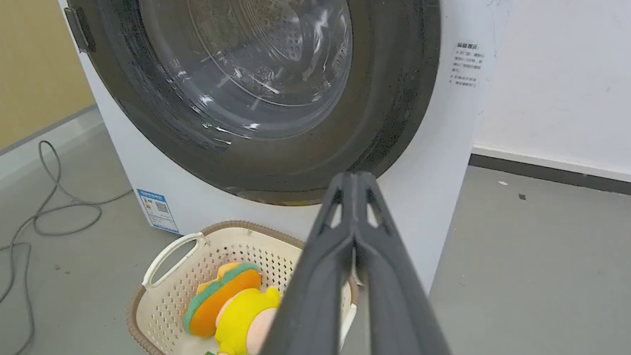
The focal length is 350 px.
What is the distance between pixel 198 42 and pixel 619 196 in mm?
1094

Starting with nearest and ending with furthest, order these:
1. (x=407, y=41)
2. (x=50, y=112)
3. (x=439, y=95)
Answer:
(x=407, y=41) → (x=439, y=95) → (x=50, y=112)

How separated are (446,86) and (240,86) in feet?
1.015

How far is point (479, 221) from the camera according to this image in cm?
81.5

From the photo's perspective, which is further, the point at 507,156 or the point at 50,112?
the point at 50,112

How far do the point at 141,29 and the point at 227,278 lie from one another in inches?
16.25

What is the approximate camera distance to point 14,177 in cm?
104.0

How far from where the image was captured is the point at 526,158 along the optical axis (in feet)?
2.932

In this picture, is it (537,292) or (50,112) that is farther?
(50,112)

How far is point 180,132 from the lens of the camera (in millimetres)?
546

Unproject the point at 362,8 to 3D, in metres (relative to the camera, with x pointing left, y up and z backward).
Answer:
(-0.048, 0.174, -0.341)

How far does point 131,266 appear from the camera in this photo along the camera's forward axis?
0.765 m

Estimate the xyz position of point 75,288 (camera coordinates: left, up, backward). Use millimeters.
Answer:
(482, -223, -729)

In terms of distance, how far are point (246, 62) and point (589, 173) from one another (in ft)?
3.018

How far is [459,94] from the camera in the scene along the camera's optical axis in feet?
1.222

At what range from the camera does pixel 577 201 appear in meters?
0.853

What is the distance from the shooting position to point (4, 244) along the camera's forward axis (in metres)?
0.832

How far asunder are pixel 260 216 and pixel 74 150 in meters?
0.854

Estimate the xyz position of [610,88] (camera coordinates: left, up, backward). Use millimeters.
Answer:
(-690, 208, -723)

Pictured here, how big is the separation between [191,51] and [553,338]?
2.566ft

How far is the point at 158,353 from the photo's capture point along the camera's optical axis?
0.454m

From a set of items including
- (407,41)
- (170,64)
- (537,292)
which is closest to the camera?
(407,41)

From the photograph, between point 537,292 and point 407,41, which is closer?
point 407,41
